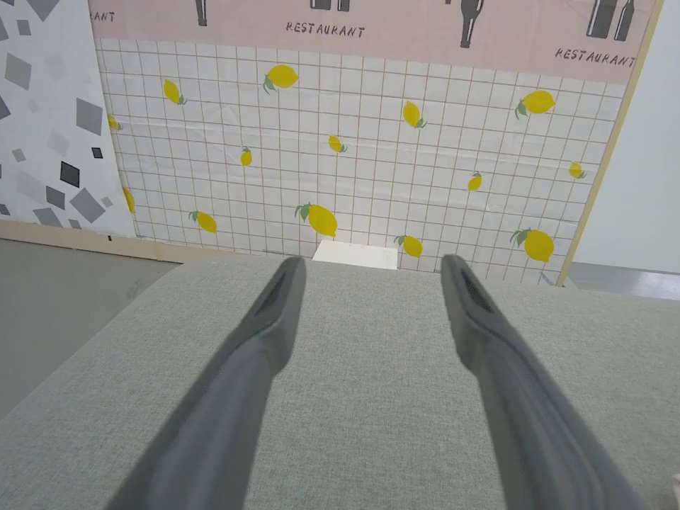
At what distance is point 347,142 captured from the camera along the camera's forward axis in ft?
2.814

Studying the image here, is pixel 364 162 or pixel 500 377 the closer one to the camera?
pixel 500 377

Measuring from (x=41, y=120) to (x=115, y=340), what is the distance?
98.6 centimetres

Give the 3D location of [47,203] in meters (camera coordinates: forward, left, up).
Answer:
(1.106, 0.923, 0.163)

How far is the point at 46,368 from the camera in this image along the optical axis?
2.520 feet

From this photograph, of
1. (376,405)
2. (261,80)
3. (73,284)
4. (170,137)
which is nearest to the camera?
(376,405)

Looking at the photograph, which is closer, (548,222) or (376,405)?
(376,405)

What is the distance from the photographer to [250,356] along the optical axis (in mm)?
79

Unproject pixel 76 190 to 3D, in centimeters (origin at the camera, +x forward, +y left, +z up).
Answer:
(105.9, 79.4, 19.4)

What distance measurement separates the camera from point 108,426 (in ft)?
0.834

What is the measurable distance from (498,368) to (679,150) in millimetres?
1292

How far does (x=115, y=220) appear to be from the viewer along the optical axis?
3.579ft

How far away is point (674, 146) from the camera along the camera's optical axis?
2.934 ft

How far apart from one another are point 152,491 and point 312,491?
0.193 meters

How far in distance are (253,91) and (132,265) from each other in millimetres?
698

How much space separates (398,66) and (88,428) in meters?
0.812

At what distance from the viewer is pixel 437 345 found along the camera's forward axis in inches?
12.59

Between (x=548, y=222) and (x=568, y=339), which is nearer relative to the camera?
(x=568, y=339)

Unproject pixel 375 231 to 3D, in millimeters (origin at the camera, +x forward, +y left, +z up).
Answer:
(962, -100, 68)

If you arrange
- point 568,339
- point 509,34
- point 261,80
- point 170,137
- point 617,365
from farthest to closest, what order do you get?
point 170,137, point 261,80, point 509,34, point 568,339, point 617,365

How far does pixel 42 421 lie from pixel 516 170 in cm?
92.9

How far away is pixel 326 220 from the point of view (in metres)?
0.972

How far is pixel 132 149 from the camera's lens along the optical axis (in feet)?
3.148
